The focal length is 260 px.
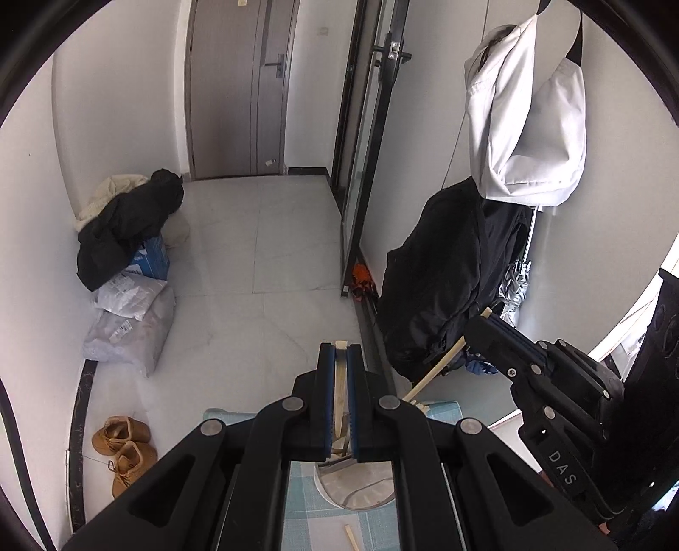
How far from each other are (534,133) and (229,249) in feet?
4.519

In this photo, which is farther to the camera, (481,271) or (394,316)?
(394,316)

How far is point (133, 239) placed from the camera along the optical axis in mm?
728

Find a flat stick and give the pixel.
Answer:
(340, 394)

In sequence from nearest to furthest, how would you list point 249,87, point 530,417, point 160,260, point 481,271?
1. point 530,417
2. point 481,271
3. point 160,260
4. point 249,87

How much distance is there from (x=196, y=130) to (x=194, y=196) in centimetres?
62.1

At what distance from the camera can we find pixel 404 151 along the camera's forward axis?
2.552 ft

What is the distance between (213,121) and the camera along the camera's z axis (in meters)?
1.643

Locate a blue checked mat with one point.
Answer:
(327, 526)

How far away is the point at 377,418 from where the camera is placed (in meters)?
0.074

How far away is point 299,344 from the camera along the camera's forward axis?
97.4 cm

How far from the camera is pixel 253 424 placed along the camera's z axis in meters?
0.067

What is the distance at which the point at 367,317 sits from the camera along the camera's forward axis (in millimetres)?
1078

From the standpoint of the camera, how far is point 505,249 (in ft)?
1.151

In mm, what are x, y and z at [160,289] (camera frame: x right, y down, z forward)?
(-740, 2, 907)

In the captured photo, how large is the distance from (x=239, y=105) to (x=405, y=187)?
5.636 feet

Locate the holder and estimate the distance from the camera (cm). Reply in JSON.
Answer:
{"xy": [357, 488], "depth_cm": 23.2}

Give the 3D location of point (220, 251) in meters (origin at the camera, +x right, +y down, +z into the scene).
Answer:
(-0.638, -0.206, 1.304)

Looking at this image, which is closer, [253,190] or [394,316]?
[394,316]

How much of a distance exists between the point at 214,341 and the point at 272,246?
25.45 inches
